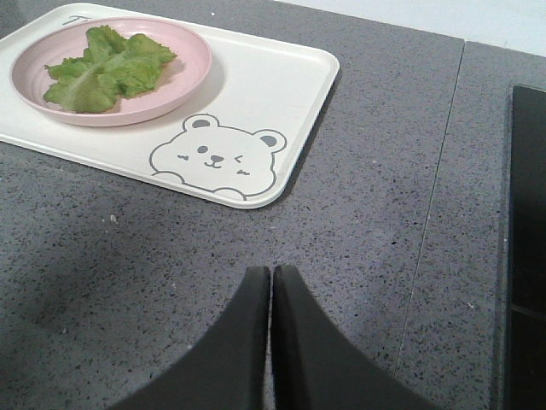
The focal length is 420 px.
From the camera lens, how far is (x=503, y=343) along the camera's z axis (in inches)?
10.52

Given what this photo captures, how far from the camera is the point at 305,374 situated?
2.67 inches

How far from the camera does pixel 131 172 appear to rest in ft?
1.148

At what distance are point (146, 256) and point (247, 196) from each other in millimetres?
92

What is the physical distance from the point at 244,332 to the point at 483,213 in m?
0.317

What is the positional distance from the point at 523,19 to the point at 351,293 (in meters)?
0.454

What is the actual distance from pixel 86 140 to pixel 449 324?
329 millimetres

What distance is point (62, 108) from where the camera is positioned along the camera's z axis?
0.402 m

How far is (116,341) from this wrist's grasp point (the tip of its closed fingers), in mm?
178

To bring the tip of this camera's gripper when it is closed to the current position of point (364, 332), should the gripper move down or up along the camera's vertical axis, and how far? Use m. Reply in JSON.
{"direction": "down", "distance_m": 0.060}

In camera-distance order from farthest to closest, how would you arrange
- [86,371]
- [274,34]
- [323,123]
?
[274,34], [323,123], [86,371]

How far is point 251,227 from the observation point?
1.063ft

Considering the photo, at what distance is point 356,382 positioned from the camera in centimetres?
6.6

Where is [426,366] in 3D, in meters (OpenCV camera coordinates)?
(0.092, 0.105, 0.256)

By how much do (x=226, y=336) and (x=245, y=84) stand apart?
408 millimetres

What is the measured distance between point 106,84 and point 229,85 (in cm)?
12.3

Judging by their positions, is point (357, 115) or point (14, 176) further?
point (357, 115)

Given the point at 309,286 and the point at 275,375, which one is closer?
the point at 275,375

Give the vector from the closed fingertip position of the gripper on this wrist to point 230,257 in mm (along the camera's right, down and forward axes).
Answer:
(-30, 18, 183)

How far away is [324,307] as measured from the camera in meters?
0.280

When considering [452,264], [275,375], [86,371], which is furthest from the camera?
[452,264]

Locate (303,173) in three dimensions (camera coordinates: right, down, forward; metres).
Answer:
(0.027, -0.015, 0.370)

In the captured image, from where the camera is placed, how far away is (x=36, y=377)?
242mm

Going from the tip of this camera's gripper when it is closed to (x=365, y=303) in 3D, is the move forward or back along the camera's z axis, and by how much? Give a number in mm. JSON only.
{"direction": "forward", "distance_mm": 163}

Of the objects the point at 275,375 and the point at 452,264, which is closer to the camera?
the point at 275,375

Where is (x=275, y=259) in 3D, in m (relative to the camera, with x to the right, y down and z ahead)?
(0.002, 0.050, 0.305)

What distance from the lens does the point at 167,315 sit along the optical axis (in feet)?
0.888
